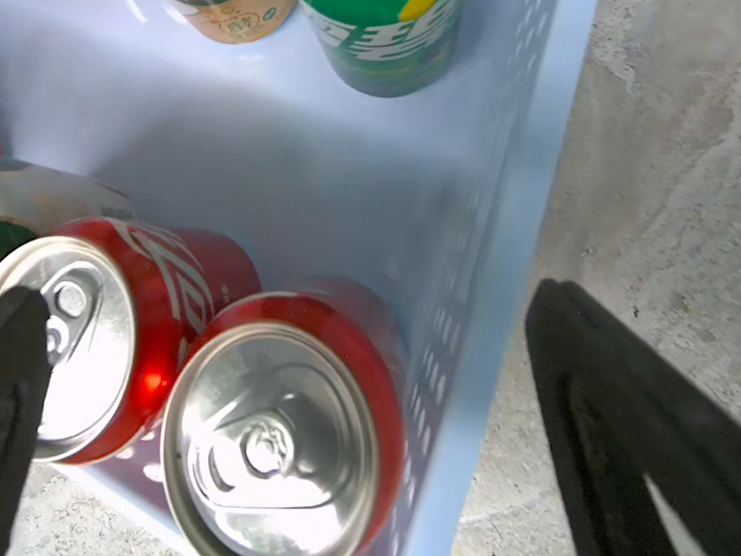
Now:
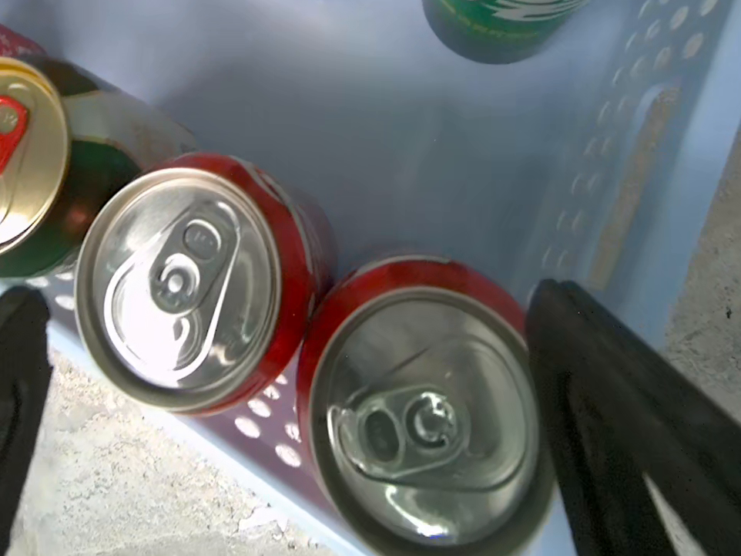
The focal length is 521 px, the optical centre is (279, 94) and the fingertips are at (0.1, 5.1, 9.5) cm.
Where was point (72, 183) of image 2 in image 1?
out of view
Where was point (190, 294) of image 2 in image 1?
[61, 351]
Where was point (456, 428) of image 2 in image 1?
[287, 452]
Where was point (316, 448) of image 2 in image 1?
[172, 482]
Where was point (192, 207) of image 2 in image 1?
[62, 272]
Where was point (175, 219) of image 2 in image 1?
[48, 284]
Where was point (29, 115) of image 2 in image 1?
out of view
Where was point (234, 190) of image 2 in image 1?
[96, 252]
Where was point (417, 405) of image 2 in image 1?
[252, 433]
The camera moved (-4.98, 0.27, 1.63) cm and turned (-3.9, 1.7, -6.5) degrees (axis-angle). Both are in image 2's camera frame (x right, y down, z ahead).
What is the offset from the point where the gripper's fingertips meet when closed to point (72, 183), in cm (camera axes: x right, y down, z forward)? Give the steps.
Match in image 1: out of view, so can't triangulate
Estimated depth: about 14.8 cm
Right of the camera = (x - centre x) * depth / focal length = (72 - 279) * 14.8 / 521 = -5.9 cm
Down from the camera = (y - centre y) * depth / focal length = (183 - 94) * 14.8 / 521 = 2.5 cm
From the fingertips = (right, down, depth) - fingertips = (-5.9, 2.5, 14.8) - (0.1, 5.1, 9.5) = (-6.0, -2.6, 5.3) cm
Would closing now pinch that exact spot? no
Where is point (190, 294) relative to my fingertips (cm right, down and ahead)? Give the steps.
Match in image 1: (61, 351)
Lens distortion: small
Corrected for the turn = (61, 351) rotated by (3.9, -1.7, 6.5) degrees = (24, 285)
Parallax in x = 24 - 190 = -166 px
Pixels from centre = 24 - 279 = -255 px
Depth = (focal length * move right - pixels from centre * move ahead) / parallax = (521 * (-4.98) - (-255) * 1.63) / (-166) = (-2594.58 - (-415.65)) / (-166) = -2178.93 / (-166) = 13.1 cm
Right of the camera: about -2.2 cm
Down from the camera: about 4.7 cm
From the fingertips = (right, down, depth) - fingertips = (-2.2, 4.7, 13.1) - (0.1, 5.1, 9.5) = (-2.3, -0.4, 3.6) cm
Would closing now pinch that exact spot? no
